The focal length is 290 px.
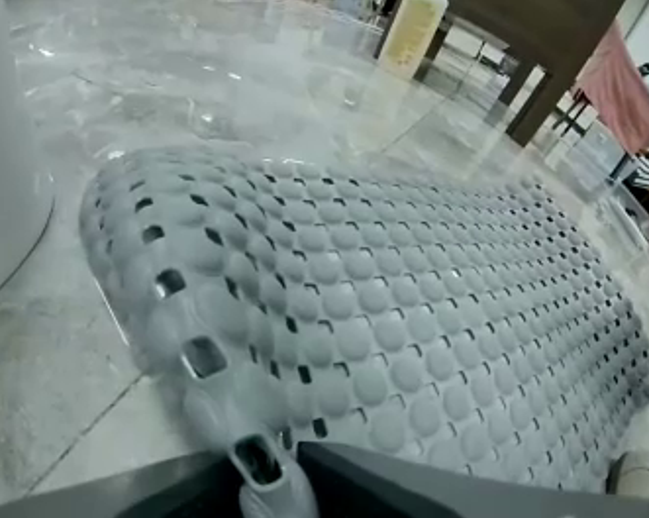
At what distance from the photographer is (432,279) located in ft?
0.678

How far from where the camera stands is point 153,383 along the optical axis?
0.120 meters

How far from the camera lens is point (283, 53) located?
1.770 feet

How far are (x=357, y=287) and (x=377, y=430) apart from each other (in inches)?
3.20

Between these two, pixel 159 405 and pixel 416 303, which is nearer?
pixel 159 405

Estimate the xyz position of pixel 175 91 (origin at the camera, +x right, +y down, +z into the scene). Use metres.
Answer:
(-0.174, -0.211, 0.315)

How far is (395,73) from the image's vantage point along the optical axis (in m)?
0.703

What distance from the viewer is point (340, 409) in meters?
0.130

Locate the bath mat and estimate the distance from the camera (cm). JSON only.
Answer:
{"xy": [408, 316], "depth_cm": 18.9}

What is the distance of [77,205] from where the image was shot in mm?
167

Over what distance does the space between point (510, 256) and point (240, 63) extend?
47.0 cm

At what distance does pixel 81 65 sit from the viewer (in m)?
0.317

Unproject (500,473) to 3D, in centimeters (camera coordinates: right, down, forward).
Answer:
(12.0, 13.4, 15.1)

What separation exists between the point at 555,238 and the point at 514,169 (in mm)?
291

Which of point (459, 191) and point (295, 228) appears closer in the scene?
point (295, 228)

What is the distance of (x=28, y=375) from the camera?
0.095m

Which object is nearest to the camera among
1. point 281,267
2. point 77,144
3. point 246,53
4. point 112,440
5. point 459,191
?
point 112,440

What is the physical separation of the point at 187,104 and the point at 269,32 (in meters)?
0.540
